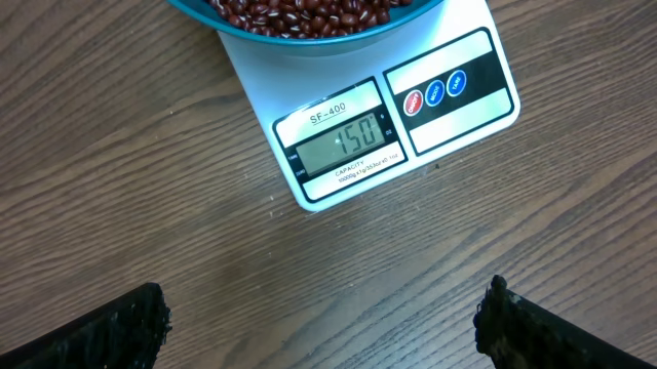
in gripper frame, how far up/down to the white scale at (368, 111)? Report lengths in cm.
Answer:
It's 2.3 cm up in the gripper's frame.
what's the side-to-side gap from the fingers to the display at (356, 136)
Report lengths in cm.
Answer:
Estimate: 1.7 cm to the right.
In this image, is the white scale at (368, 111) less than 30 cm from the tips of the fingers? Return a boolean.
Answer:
true
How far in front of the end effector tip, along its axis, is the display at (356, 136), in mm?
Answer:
Looks like 127 mm.
